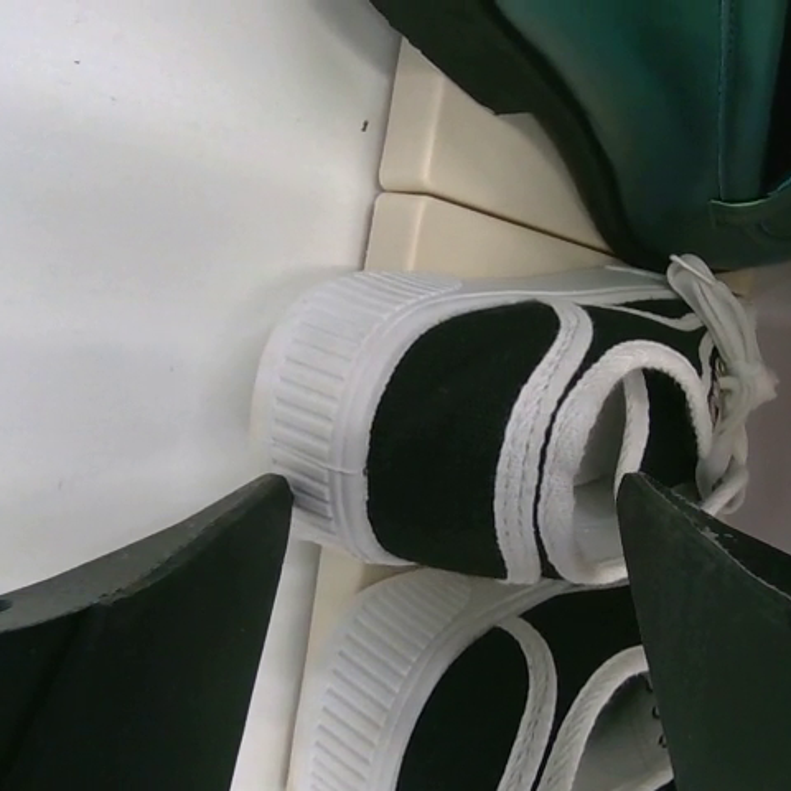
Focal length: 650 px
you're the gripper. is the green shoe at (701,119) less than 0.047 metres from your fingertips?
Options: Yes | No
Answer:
No
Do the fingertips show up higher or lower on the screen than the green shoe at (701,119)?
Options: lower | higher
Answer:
lower
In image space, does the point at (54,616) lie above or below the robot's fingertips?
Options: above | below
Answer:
below
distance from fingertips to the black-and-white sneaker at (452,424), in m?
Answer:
0.018 metres.
